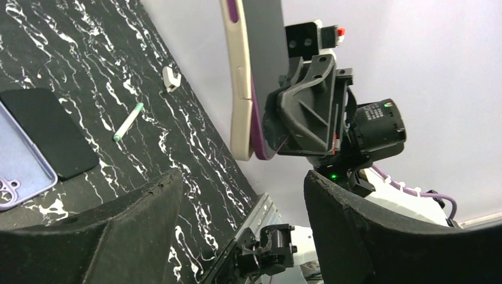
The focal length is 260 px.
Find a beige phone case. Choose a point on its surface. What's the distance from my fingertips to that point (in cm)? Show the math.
Where the fingertips would meet: pixel (242, 175), depth ≈ 14.9 cm
Beige phone case: pixel (241, 148), depth ≈ 15.9 cm
Forward = object depth - fingertip depth = 15.9 - 14.9 = 1.0 cm
Right of the fingertips ≈ -0.1 cm
Down from the fingertips ≈ -1.5 cm
Distance = √(forward² + right² + down²) = √(1.0² + (-0.1)² + (-1.5)²) = 1.8 cm
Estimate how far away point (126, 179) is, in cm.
44.9
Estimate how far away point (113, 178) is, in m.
0.43
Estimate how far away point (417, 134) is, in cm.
64.1
